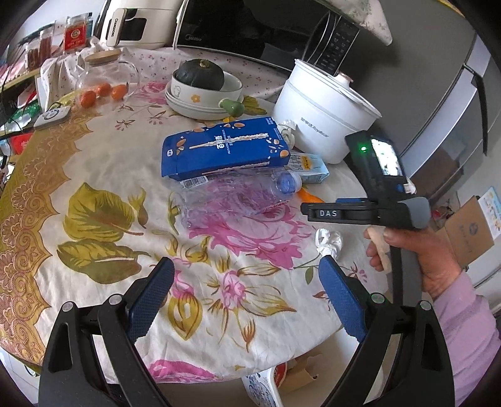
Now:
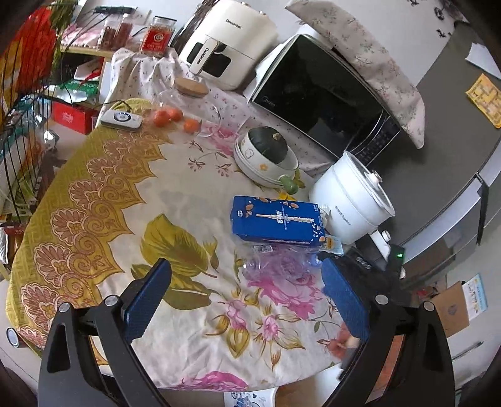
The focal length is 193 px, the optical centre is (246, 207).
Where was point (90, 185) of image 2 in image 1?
[26, 186]
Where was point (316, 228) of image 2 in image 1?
[273, 142]
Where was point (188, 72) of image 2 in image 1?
[108, 48]
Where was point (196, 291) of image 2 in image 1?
[121, 257]
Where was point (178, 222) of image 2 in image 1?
[100, 185]
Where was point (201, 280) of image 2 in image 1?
[126, 243]
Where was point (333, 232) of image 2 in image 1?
[307, 149]
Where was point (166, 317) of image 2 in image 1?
[92, 296]
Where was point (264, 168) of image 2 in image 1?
[196, 99]
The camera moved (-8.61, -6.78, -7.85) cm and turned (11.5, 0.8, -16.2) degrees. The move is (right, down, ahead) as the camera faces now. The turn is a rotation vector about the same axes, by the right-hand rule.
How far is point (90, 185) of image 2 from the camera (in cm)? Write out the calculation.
Match in image 1: (26, 186)
Lens distortion: too large to triangulate
Depth by eye ≈ 23.3 cm
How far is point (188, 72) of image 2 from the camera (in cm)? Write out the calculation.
Match in image 1: (108, 48)
Lens distortion: too large to triangulate
Depth by eye ≈ 46.0 cm
